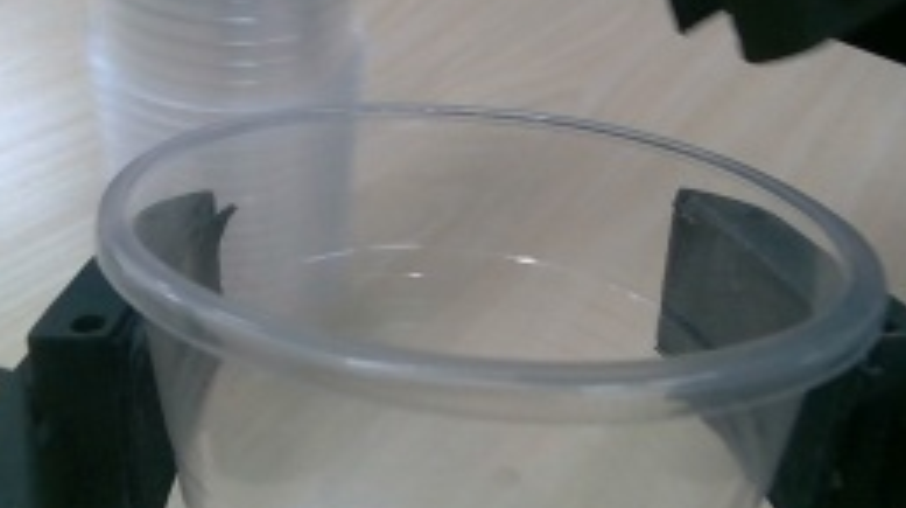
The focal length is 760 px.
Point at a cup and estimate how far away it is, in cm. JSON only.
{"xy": [484, 380], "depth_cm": 5.6}
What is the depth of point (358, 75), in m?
0.200
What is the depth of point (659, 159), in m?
0.124
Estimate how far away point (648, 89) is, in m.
0.392
